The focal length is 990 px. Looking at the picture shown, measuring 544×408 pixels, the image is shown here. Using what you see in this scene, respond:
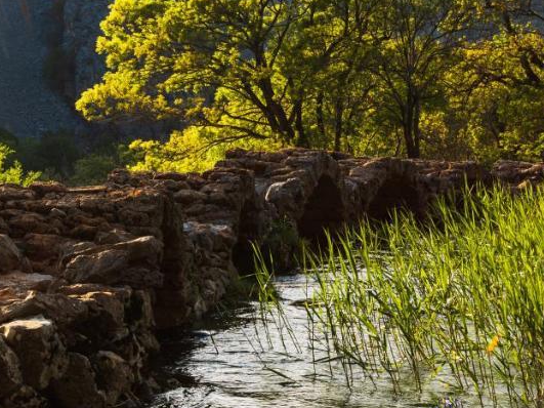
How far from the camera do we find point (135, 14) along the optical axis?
93.5ft

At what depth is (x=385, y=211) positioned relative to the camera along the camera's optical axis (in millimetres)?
22448

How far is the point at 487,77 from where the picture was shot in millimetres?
34360

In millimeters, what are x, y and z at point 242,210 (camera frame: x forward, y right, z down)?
(15840, -480, 103)

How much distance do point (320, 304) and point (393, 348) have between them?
1315mm

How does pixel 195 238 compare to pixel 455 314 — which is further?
pixel 195 238

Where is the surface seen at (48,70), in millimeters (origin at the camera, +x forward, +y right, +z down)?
(74120, -16991, -10170)

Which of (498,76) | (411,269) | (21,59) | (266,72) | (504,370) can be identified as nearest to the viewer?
(504,370)

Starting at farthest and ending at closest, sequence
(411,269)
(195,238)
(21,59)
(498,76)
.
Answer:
(21,59), (498,76), (195,238), (411,269)

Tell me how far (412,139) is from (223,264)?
62.2 feet

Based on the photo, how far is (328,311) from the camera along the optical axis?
904 centimetres

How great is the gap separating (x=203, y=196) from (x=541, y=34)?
2426 cm

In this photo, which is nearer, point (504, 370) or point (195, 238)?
point (504, 370)

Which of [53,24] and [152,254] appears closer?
[152,254]

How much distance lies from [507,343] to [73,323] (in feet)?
11.3

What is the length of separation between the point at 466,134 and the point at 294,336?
3200cm

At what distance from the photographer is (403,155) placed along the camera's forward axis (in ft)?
113

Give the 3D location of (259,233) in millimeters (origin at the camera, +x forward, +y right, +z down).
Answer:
(16132, -206, 470)

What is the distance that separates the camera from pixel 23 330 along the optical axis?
23.5 ft

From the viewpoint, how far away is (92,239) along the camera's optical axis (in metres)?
10.9

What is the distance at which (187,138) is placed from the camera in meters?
29.6

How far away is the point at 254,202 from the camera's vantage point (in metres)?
16.3

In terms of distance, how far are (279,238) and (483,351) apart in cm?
813
